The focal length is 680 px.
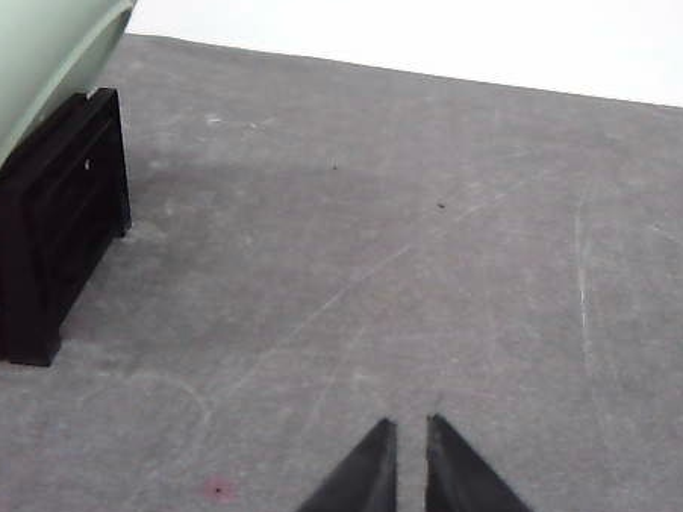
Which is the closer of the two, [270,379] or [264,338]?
[270,379]

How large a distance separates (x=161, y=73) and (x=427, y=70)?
247 mm

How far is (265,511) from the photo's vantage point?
0.240m

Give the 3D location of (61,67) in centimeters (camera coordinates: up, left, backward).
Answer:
(6.4, 9.5, -24.8)

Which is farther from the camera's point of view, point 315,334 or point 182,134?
point 182,134

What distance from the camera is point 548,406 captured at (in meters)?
0.291

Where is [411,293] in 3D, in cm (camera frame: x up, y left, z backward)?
(-2.0, -3.7, -35.7)

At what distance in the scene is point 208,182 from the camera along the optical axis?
1.461 ft

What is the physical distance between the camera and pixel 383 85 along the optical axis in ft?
2.113

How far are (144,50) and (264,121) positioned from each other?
186mm

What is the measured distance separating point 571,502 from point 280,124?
36.9 centimetres

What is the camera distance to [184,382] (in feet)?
0.958

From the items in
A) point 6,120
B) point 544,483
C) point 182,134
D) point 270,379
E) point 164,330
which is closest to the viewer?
point 6,120

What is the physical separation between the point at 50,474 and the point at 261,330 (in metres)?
0.106

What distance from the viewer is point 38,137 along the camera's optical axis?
0.920ft

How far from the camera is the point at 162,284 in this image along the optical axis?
1.146 feet

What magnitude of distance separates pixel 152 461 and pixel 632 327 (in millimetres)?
240

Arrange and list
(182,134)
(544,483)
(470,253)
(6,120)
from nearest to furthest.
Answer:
1. (6,120)
2. (544,483)
3. (470,253)
4. (182,134)

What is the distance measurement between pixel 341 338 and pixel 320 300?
0.031 m

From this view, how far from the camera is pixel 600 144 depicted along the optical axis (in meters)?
0.566

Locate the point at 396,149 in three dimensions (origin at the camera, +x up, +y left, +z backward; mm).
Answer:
(81, -41, -518)

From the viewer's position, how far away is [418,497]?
0.813 feet

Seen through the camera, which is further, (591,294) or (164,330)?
(591,294)
